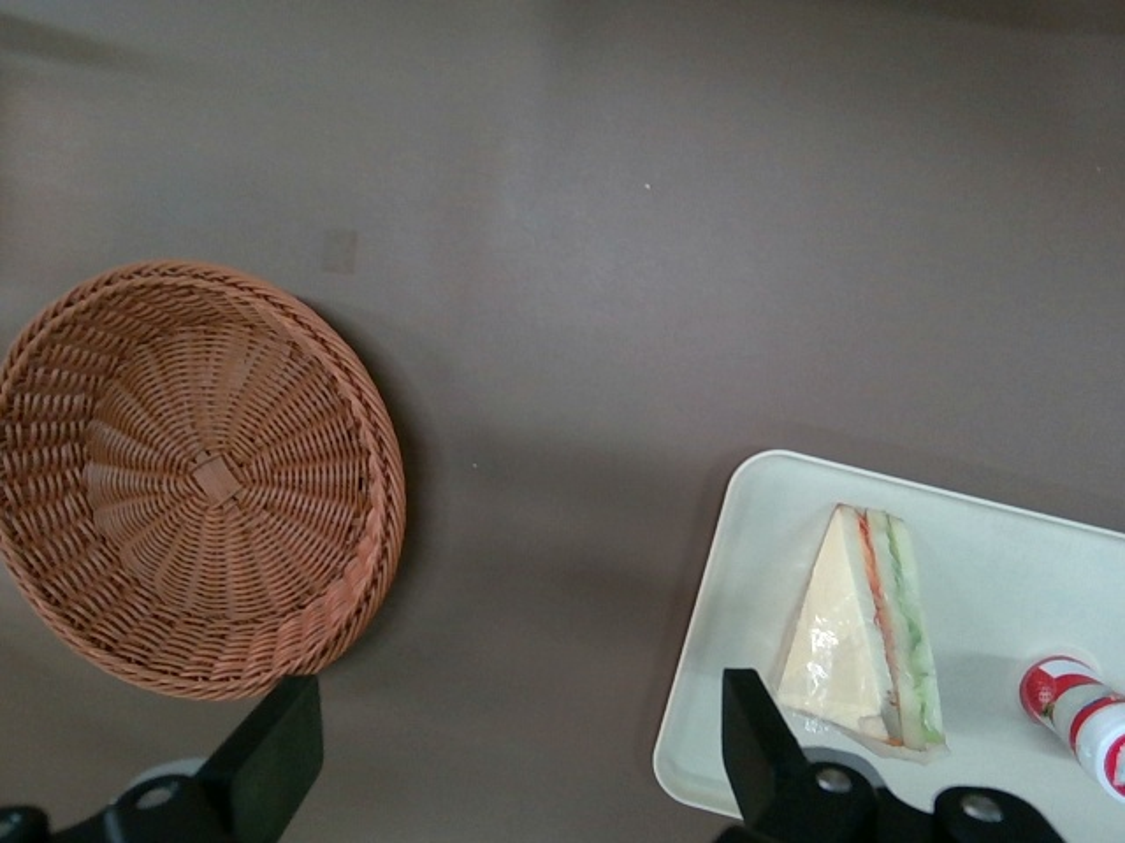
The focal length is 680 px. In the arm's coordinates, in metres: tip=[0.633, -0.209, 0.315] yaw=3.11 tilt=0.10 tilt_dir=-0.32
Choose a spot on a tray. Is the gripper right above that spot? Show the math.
Tray: pixel (1022, 587)
Spot straight below the gripper: (590, 444)
Gap right in the image: about 0.291 m
Gap up in the image: about -0.094 m
Image right, in the arm's axes = (cos(yaw), sin(yaw)) = (cos(3.11), sin(3.11)) = (-1.000, 0.032)
Image up, in the arm's axes = (-sin(yaw), cos(yaw)) = (-0.032, -1.000)
Move = gap right * image right + gap up * image up = 0.291 * (-1.000, 0.032) + (-0.094) * (-0.032, -1.000) = (-0.288, 0.103) m
Goal = tip + move = (0.633, -0.209) + (-0.288, 0.103) = (0.345, -0.106) m
Length of the move = sqrt((-0.288)^2 + 0.103^2) = 0.306 m
Lined up (within 0.02 m)? 0.306 >= 0.02, so no
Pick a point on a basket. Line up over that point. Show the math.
Basket: pixel (201, 469)
Spot straight below the gripper: (590, 444)
Gap right in the image: about -0.281 m
Gap up in the image: about -0.018 m
Image right, in the arm's axes = (cos(yaw), sin(yaw)) = (cos(3.11), sin(3.11)) = (-1.000, 0.032)
Image up, in the arm's axes = (-sin(yaw), cos(yaw)) = (-0.032, -1.000)
Move = gap right * image right + gap up * image up = -0.281 * (-1.000, 0.032) + (-0.018) * (-0.032, -1.000) = (0.282, 0.009) m
Goal = tip + move = (0.633, -0.209) + (0.282, 0.009) = (0.915, -0.200) m
Length of the move = sqrt(0.282^2 + 0.009^2) = 0.282 m
Lined up before the move (within 0.02 m)? 0.282 >= 0.02, so no
